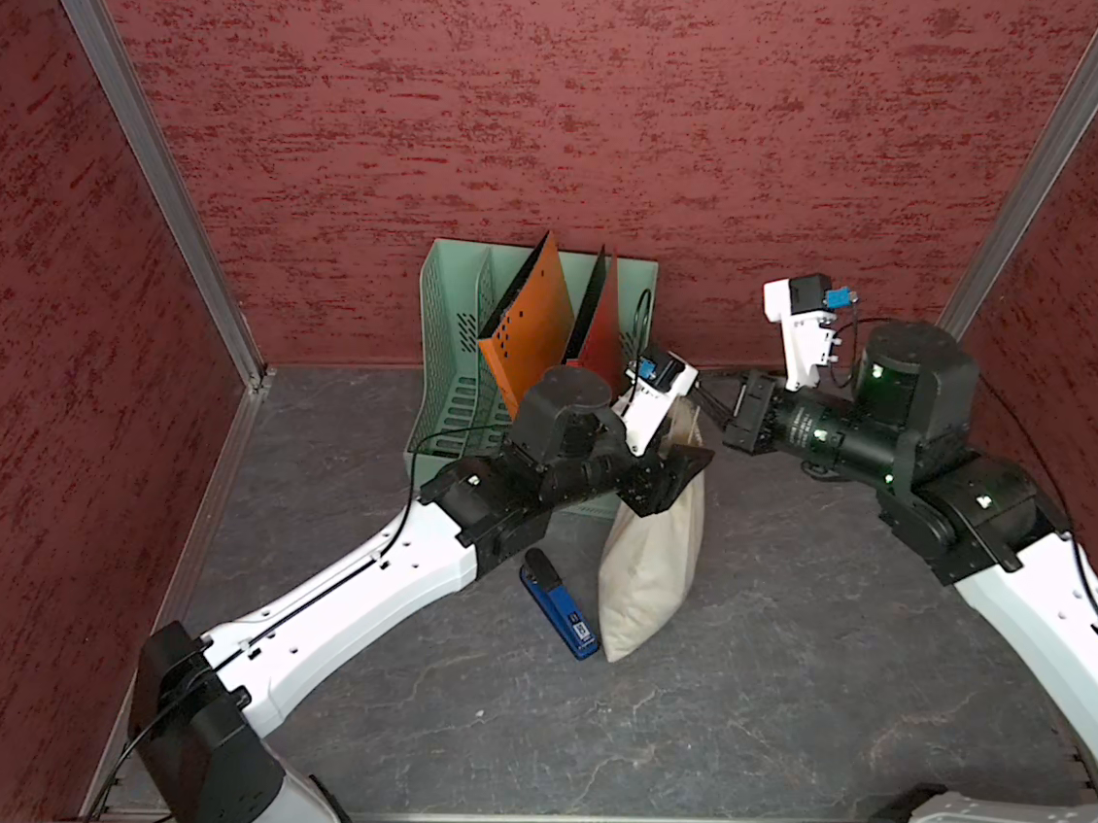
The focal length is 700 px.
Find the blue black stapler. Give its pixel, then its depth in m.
(556, 601), 0.913 m
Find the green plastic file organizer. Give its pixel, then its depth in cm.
(462, 286), 105.0 cm
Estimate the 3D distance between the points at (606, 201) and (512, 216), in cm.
13.9
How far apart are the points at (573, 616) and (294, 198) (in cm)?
70.9
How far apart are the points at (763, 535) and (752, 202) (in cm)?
48.4
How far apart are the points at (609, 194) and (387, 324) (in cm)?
44.1
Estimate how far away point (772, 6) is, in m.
0.81
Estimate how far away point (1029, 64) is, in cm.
87.3
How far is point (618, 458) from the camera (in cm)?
61.8
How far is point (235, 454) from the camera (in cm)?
115.6
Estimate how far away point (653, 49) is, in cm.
85.1
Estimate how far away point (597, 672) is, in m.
0.90
